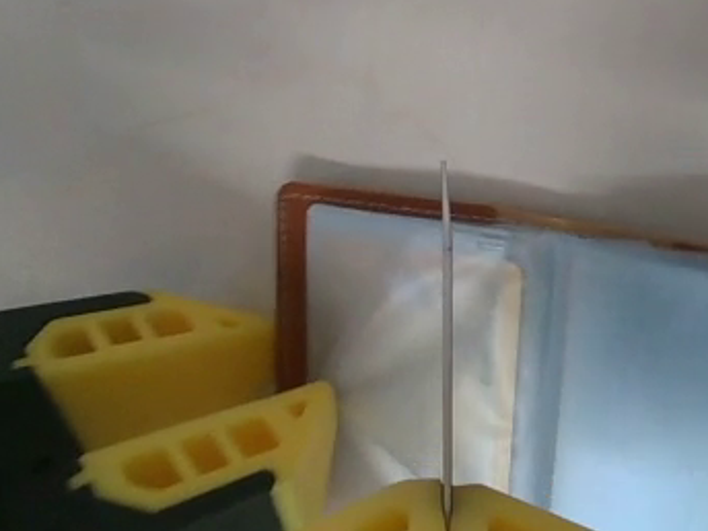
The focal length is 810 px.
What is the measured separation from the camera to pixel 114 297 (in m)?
0.218

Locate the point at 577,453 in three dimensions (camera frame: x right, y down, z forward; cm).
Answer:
(4.7, 3.9, 16.6)

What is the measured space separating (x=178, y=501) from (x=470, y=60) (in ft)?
0.371

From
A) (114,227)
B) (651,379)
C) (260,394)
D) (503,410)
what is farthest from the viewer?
(114,227)

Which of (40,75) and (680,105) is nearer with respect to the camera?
(680,105)

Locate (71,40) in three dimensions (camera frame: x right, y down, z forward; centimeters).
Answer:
(-8.4, -6.7, 24.8)

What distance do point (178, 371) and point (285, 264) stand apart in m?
0.037

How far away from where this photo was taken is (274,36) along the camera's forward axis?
0.690 ft

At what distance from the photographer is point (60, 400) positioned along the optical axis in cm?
19.3

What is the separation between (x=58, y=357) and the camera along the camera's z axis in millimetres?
200

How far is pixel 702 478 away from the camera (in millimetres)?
151

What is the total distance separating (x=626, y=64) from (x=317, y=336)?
0.328ft

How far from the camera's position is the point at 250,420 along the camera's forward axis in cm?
18.7

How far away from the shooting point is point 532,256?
0.167 m

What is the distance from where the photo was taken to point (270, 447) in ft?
0.615

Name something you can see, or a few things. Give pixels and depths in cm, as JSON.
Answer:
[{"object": "credit card", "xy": [484, 379], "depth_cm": 18.0}]

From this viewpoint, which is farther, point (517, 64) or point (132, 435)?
point (132, 435)

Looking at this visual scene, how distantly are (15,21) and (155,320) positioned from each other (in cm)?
11.4
